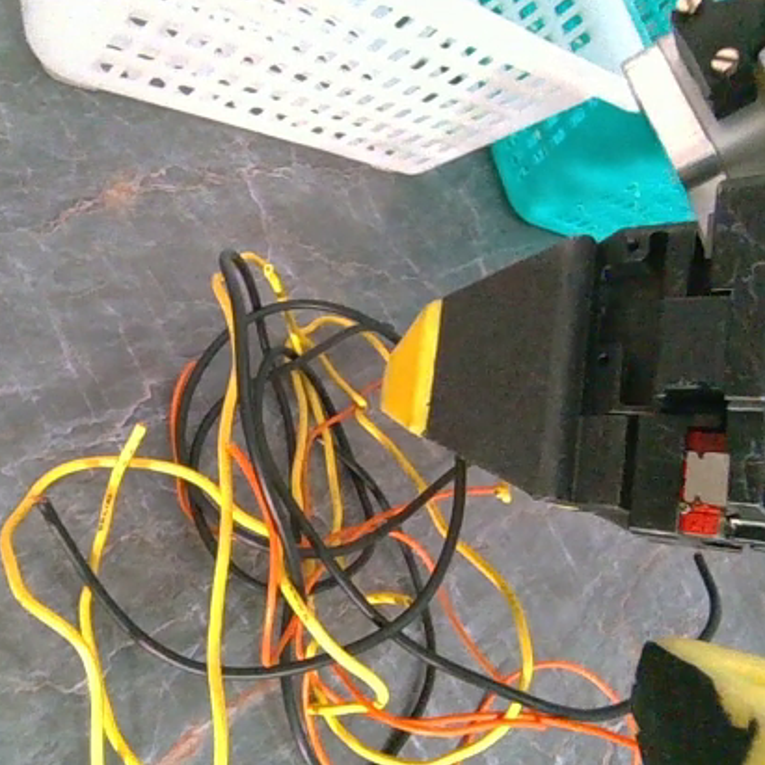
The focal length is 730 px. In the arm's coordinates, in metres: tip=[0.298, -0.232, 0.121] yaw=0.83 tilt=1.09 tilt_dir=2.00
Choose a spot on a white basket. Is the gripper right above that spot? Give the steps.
White basket: pixel (362, 62)
Spot straight below the gripper: (19, 739)
Error right in the image ≈ 0.060 m
Error up in the image ≈ 0.208 m
Image right, in the arm's axes = (cos(yaw), sin(yaw)) = (cos(0.83), sin(0.83)) = (0.675, 0.738)
Image up, in the arm's axes = (-sin(yaw), cos(yaw)) = (-0.738, 0.675)
Move = error right * image right + error up * image up = 0.060 * (0.675, 0.738) + 0.208 * (-0.738, 0.675) = (-0.113, 0.185) m
Goal = tip + move = (0.298, -0.232) + (-0.113, 0.185) = (0.185, -0.047) m
Distance to move = sqrt((-0.113)^2 + 0.185^2) = 0.217 m
Lined up (within 0.02 m)? 0.217 >= 0.02, so no
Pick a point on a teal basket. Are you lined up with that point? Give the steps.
Teal basket: pixel (589, 170)
Spot straight below the gripper: (19, 739)
Error right in the image ≈ 0.216 m
Error up in the image ≈ 0.259 m
Image right, in the arm's axes = (cos(yaw), sin(yaw)) = (cos(0.83), sin(0.83)) = (0.675, 0.738)
Image up, in the arm's axes = (-sin(yaw), cos(yaw)) = (-0.738, 0.675)
Move = error right * image right + error up * image up = 0.216 * (0.675, 0.738) + 0.259 * (-0.738, 0.675) = (-0.045, 0.334) m
Goal = tip + move = (0.298, -0.232) + (-0.045, 0.334) = (0.253, 0.102) m
Distance to move = sqrt((-0.045)^2 + 0.334^2) = 0.337 m
Lined up (within 0.02 m)? 0.337 >= 0.02, so no
